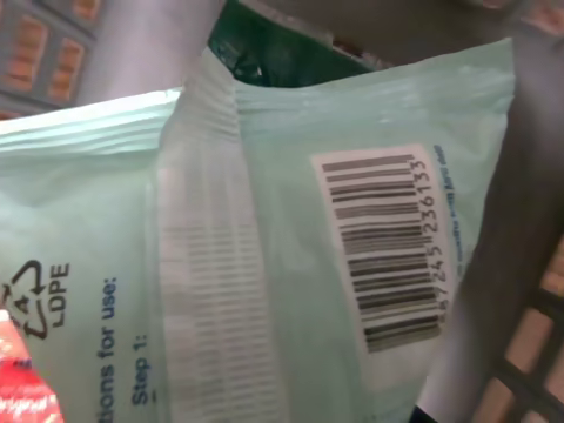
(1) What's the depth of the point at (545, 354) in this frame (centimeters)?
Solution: 16.1
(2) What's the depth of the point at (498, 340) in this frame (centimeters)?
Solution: 18.6
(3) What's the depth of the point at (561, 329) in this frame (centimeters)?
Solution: 15.9
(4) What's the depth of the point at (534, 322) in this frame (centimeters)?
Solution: 17.2
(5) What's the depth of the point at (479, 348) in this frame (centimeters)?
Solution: 19.2
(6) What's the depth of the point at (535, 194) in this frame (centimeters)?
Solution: 18.8
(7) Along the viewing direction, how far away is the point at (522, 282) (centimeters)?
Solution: 18.5
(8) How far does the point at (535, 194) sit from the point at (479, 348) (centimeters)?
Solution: 7.9
